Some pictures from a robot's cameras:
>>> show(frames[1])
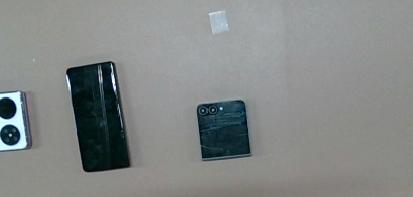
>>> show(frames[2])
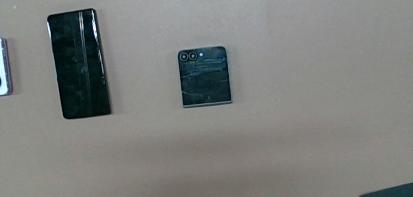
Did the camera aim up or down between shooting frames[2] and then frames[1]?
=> up
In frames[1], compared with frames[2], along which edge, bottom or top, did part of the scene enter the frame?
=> top
